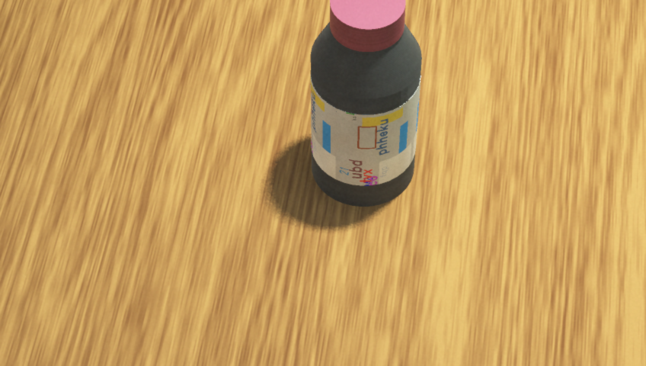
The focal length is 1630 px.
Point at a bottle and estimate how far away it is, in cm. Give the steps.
Position in the image: (365, 102)
Edges: (311, 103), (418, 103)
Apparent size = 418 − 311 = 107 px
Physical size ≈ 4.5 cm
Distance from the camera = focal length × physical size / apparent size = 1630 × 4.5 / 107 = 68.6 cm
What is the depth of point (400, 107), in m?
0.667
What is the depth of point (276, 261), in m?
0.694
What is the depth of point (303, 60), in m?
0.765
